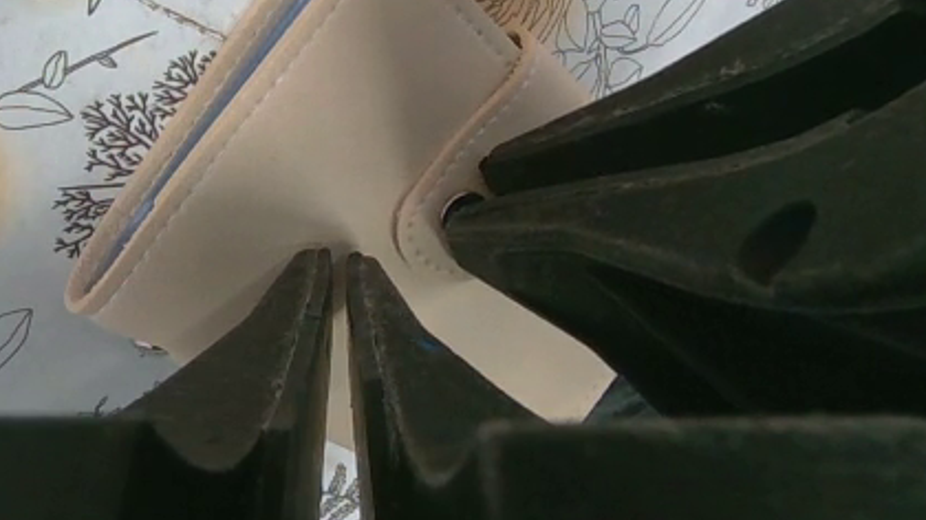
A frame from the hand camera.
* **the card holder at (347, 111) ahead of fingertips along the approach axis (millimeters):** 16
